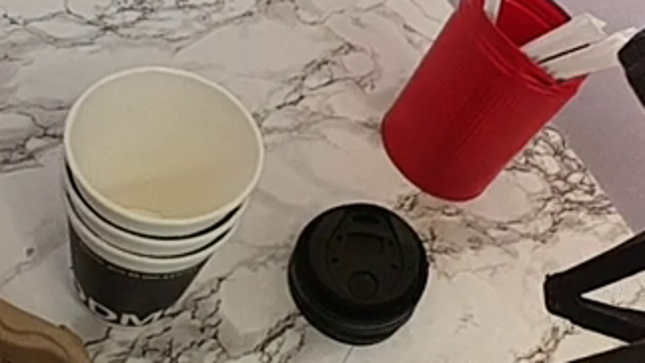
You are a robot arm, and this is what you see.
Looking at this photo, what's the depth of the red cup?
[1] 44.8 centimetres [2] 29.2 centimetres
Answer: 1
For this image, determine the depth of the black lid at column 355, row 269.
[1] 126.4 centimetres [2] 42.0 centimetres [3] 219.3 centimetres [4] 72.8 centimetres
Answer: 2
will need to grip the black lid at column 355, row 269, how wide is it
[1] 8.6 centimetres [2] 29.0 centimetres [3] 19.3 centimetres [4] 12.9 centimetres
Answer: 1
